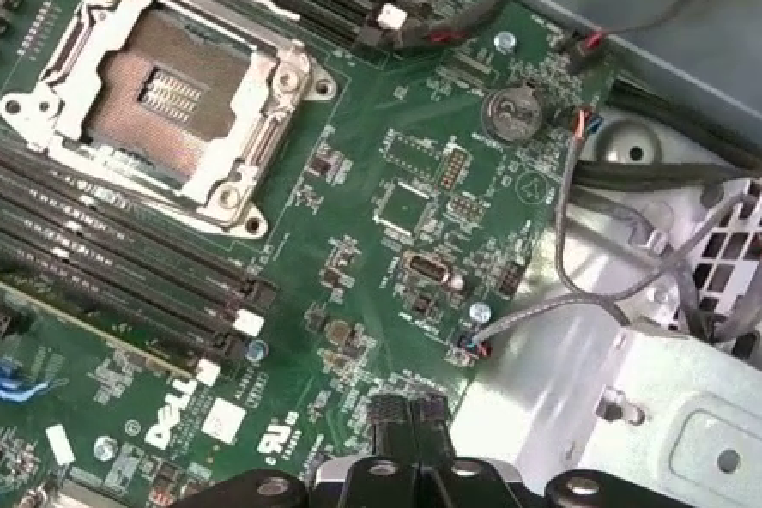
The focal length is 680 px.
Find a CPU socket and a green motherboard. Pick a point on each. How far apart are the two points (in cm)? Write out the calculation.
CPU socket: pixel (160, 76), depth ≈ 24.1 cm
Green motherboard: pixel (407, 218), depth ≈ 24.8 cm
Offset across the image ≈ 10.2 cm
Depth offset = 24.8 - 24.1 = 0.7 cm
Distance = √(offset across the image² + depth offset²) = √(10.2² + 0.7²) = 10.2 cm
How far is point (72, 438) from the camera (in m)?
0.235
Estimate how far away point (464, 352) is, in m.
0.247
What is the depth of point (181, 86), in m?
0.241
